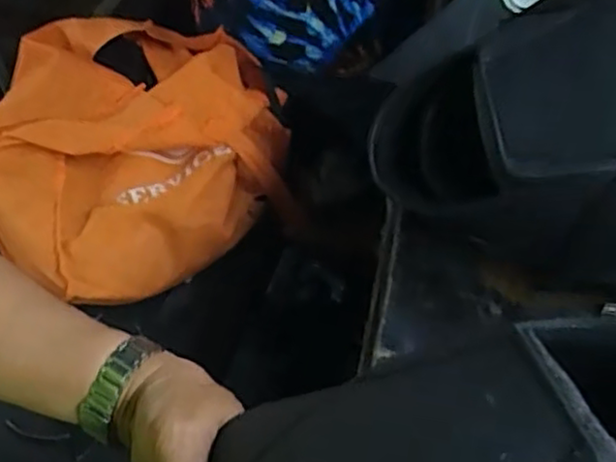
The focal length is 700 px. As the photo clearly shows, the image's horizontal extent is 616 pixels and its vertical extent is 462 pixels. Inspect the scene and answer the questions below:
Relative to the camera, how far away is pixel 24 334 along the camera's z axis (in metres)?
0.349

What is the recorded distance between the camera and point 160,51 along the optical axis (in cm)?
78.5

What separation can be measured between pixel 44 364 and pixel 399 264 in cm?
20.9

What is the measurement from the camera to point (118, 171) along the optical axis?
66.7 centimetres

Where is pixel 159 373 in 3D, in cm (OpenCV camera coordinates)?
(-7.4, 7.1, 34.3)

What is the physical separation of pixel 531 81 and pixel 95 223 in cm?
39.6

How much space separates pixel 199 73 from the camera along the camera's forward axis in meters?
0.724

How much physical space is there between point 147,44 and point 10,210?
10.50 inches

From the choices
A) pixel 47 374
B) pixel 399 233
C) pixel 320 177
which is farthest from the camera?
pixel 320 177

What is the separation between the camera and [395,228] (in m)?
0.424

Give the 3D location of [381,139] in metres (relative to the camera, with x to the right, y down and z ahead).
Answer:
(0.042, -0.054, 0.420)

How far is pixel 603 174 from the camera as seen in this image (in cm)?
35.3

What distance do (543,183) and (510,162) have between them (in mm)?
19

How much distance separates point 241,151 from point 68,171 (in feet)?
0.572

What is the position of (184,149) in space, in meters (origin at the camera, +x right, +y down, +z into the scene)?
(-0.121, -0.080, 0.679)

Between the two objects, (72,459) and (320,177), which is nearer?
(72,459)

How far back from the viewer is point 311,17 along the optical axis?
2.379 feet

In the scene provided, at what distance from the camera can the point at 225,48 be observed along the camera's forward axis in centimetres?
75.8

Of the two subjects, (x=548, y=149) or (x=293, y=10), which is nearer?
(x=548, y=149)

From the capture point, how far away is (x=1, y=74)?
1273 millimetres

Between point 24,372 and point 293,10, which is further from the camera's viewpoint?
point 293,10

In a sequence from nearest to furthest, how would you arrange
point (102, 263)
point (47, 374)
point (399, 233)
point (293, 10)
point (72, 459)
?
point (47, 374), point (399, 233), point (72, 459), point (102, 263), point (293, 10)

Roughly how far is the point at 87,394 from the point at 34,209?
1.039 feet
